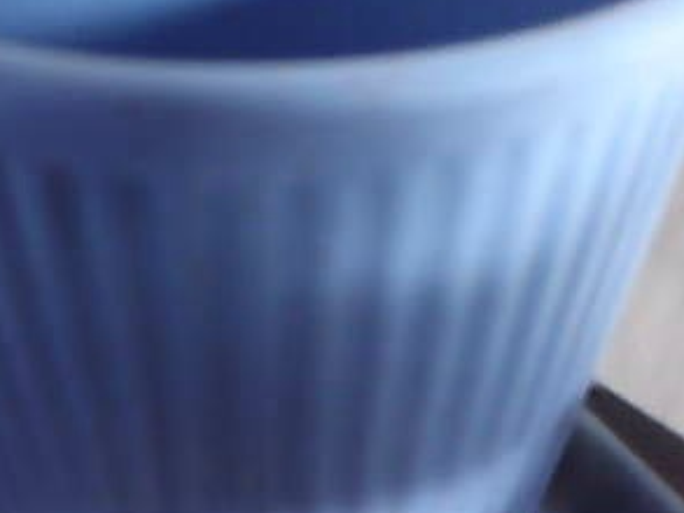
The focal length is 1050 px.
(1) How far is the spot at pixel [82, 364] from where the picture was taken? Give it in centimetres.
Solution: 6.8 centimetres, roughly.
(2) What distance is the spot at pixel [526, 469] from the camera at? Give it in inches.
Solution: It's roughly 3.6 inches from the lens.
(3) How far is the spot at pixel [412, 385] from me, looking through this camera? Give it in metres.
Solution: Its depth is about 0.071 metres.
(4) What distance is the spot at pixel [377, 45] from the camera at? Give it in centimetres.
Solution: 12.4 centimetres or so.
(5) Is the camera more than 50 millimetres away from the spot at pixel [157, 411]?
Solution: yes
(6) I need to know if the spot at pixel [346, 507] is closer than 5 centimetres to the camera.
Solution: no
